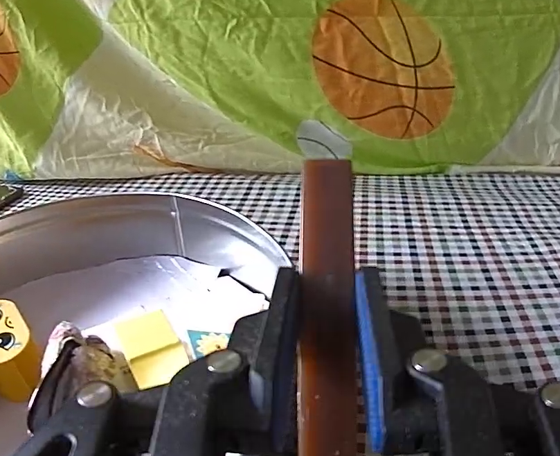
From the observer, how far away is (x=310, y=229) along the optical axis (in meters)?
0.123

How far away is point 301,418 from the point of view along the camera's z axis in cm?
11.2

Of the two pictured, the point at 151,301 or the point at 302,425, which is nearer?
the point at 302,425

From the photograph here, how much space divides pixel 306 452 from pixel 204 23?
1.342ft

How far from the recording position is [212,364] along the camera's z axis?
8.3 cm

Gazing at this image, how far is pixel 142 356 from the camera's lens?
16.2 cm

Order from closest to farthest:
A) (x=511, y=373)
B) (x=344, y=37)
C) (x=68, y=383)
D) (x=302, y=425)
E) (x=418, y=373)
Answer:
(x=418, y=373) → (x=302, y=425) → (x=68, y=383) → (x=511, y=373) → (x=344, y=37)

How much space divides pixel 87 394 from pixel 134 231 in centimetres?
24.9

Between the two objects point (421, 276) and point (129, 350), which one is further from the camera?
point (421, 276)

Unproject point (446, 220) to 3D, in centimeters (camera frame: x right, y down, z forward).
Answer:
(15.7, -0.5, 38.0)

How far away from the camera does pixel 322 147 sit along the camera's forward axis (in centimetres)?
47.4

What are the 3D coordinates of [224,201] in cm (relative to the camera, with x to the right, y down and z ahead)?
(-5.9, -2.7, 44.6)

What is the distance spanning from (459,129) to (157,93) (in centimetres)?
34.8

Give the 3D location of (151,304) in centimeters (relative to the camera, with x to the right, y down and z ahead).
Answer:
(-8.7, 5.3, 27.7)

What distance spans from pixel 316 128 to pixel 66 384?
1.241 ft

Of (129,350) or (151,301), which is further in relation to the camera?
(151,301)

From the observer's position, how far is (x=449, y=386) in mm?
71

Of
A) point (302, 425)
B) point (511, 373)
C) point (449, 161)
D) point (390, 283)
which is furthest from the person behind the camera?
point (449, 161)

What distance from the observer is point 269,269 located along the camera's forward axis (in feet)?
0.819

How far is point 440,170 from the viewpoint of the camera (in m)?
0.469

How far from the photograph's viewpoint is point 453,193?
16.84 inches

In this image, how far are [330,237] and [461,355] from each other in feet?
0.515

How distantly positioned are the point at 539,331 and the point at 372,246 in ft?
0.512
